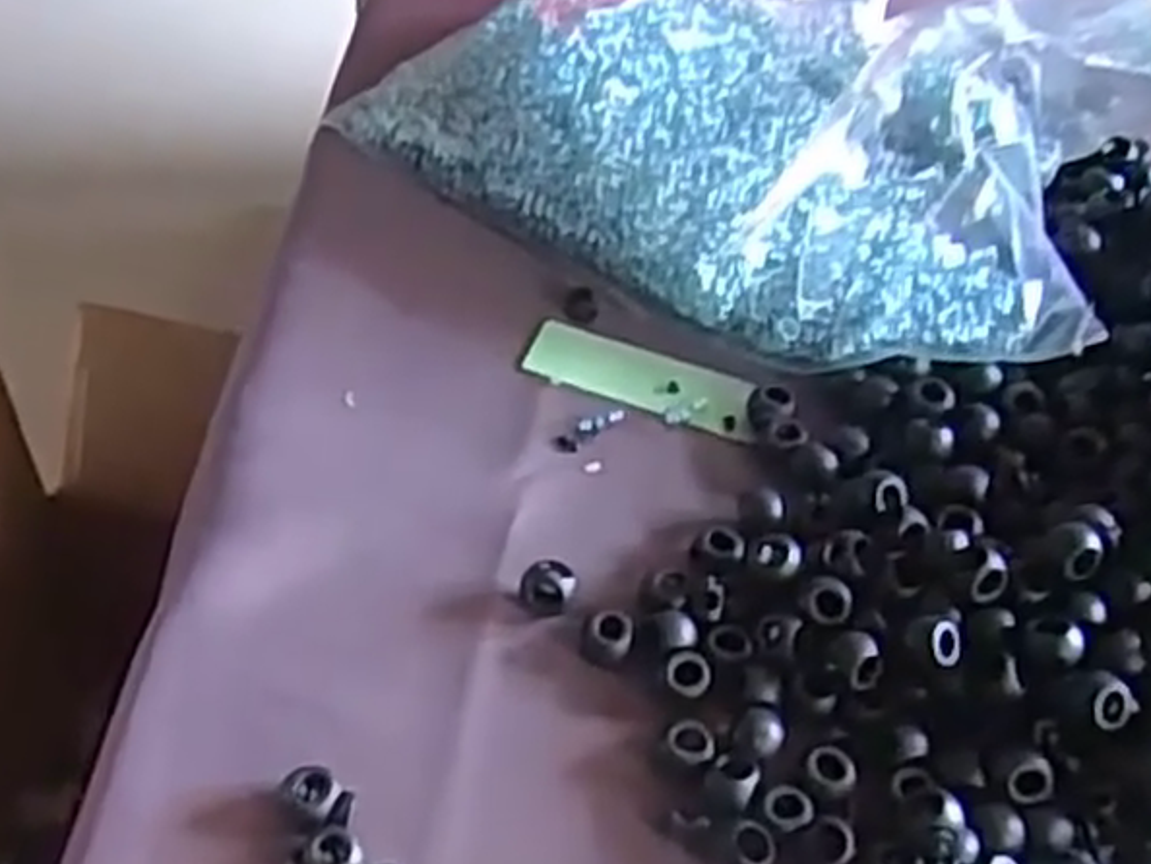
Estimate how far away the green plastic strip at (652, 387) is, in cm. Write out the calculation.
Endpoints: (524, 351), (750, 422)
Physical span ≈ 7.7 cm
Span in pixels = √((750 − 524)² + (422 − 351)²) = 237 px
Focal length ≈ 1430 px
Distance from the camera = focal length × physical span / span in pixels = 1430 × 7.7 / 237 = 46.5 cm
